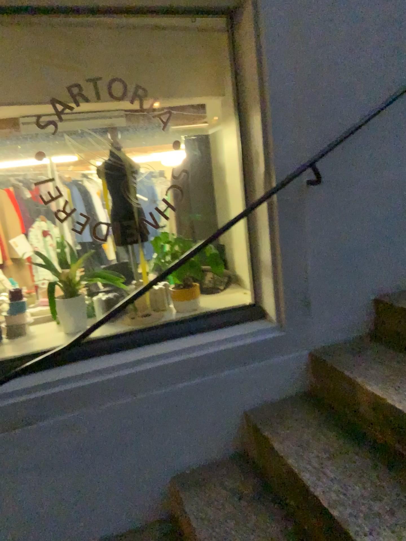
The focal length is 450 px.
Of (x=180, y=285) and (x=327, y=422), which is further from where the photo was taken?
(x=180, y=285)

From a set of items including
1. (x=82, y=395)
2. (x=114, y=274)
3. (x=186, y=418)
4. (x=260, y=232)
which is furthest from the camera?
(x=260, y=232)

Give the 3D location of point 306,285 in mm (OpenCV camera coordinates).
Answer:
(426, 85, 1833)

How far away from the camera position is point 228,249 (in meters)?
2.33

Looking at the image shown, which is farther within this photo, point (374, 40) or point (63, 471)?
point (374, 40)

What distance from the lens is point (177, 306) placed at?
2.04 m

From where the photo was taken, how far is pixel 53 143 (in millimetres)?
2592

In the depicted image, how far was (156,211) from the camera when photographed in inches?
70.5

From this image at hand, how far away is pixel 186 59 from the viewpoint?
195 cm

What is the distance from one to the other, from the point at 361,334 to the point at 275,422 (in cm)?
57

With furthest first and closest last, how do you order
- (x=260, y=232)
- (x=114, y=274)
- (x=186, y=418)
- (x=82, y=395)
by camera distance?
1. (x=260, y=232)
2. (x=114, y=274)
3. (x=186, y=418)
4. (x=82, y=395)

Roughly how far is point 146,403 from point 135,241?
0.63 meters

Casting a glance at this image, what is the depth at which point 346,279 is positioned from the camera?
6.18 feet

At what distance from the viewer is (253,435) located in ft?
5.80

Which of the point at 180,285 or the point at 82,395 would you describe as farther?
the point at 180,285

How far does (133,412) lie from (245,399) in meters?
0.45

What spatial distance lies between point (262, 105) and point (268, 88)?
6cm

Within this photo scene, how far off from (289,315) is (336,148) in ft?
2.27

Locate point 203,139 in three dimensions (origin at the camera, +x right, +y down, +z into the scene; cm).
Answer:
(1, -74, 267)

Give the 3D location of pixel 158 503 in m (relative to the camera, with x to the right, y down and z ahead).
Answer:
(-0.17, 0.92, 1.74)

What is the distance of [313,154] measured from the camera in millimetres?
1753

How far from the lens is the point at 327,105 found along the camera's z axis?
5.69 ft

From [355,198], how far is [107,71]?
1143 mm
